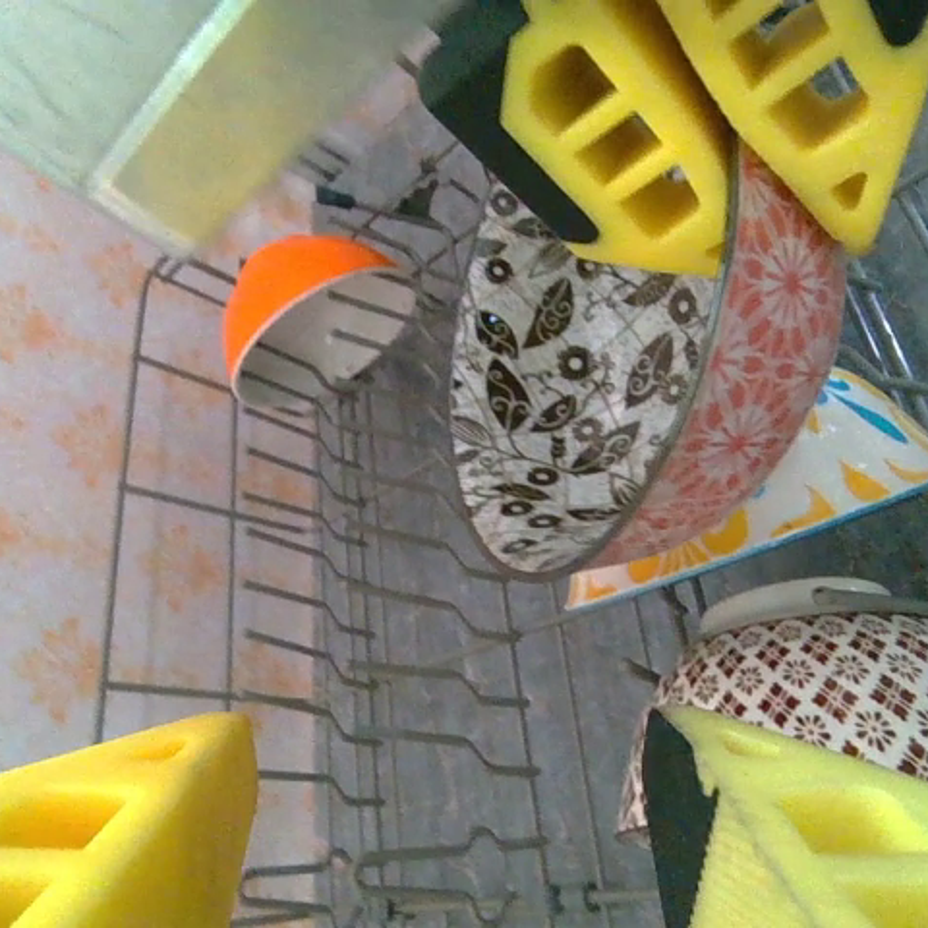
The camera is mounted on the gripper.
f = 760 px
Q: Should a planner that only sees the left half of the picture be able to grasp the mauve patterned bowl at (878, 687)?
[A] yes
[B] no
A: B
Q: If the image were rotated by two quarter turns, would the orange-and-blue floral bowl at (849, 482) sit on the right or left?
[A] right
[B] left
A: B
